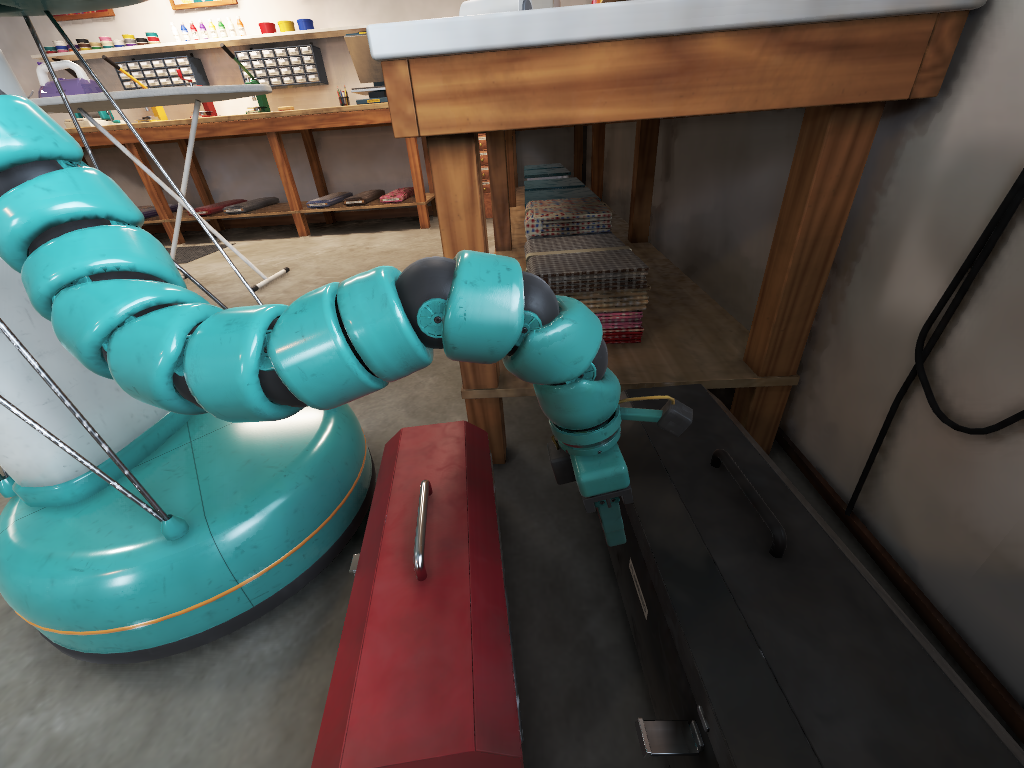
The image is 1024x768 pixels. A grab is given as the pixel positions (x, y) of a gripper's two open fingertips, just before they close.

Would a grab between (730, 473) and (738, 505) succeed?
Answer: No

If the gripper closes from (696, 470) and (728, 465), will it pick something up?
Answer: No

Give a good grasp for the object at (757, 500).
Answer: [[724, 509], [772, 507]]

